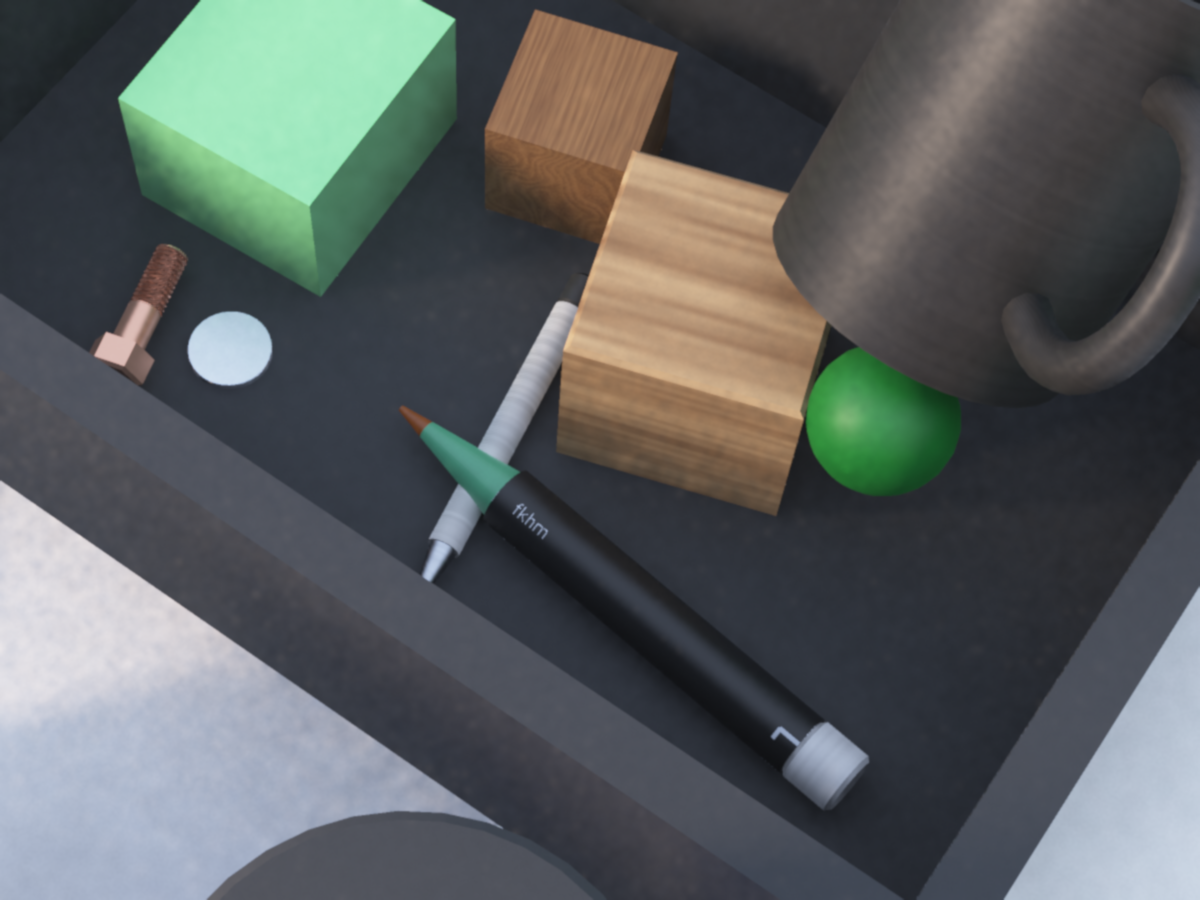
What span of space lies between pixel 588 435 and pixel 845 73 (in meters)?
0.109

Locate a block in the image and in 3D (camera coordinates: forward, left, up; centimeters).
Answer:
[574, 124], at (53.3, 0.6, 7.3)

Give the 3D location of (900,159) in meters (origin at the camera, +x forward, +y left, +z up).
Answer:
(0.446, -0.057, 0.055)

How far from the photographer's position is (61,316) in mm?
545

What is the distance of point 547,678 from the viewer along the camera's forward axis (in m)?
0.437

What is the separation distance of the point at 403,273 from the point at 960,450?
0.135 meters

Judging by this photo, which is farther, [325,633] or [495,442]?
[495,442]

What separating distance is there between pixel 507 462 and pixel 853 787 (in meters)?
0.105

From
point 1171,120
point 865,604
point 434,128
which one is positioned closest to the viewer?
point 1171,120

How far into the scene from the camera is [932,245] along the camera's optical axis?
446mm

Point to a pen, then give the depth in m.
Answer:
[507,426], 0.530 m

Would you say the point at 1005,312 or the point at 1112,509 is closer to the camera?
the point at 1005,312

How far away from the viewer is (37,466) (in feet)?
1.642

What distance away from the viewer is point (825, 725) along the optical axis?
0.498 m

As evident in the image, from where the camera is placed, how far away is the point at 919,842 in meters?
0.502

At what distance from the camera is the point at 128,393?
458mm

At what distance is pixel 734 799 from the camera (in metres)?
0.429

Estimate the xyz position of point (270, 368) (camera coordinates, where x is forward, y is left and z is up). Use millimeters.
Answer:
(542, 75, 19)
